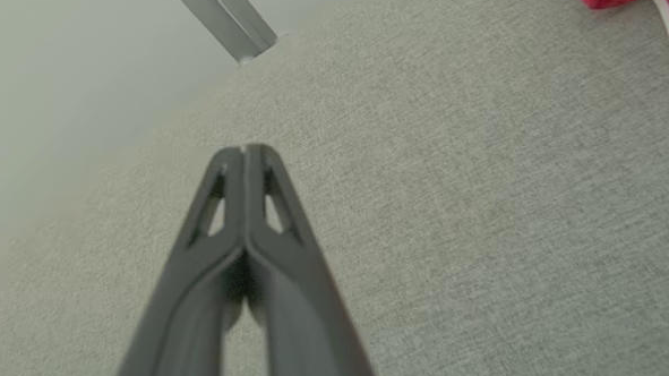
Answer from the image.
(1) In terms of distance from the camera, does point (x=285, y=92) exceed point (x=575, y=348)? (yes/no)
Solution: yes
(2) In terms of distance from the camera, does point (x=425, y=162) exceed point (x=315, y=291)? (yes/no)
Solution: yes
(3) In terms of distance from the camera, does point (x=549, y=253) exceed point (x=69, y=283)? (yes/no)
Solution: no
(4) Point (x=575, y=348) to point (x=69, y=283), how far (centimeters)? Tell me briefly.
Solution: Straight line: 34.2 cm.
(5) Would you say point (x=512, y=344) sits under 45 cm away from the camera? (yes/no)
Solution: yes
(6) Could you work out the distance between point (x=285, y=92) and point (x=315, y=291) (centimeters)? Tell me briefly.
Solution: Roughly 34.4 cm in a straight line.
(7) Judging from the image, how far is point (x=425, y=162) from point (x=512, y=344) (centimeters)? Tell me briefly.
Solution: Straight line: 9.7 cm.
